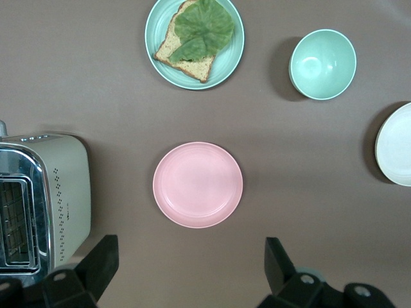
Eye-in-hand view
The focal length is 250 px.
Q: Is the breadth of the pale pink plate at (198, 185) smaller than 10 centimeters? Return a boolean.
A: false
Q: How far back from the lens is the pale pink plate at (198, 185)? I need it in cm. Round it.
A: 57 centimeters from the camera.
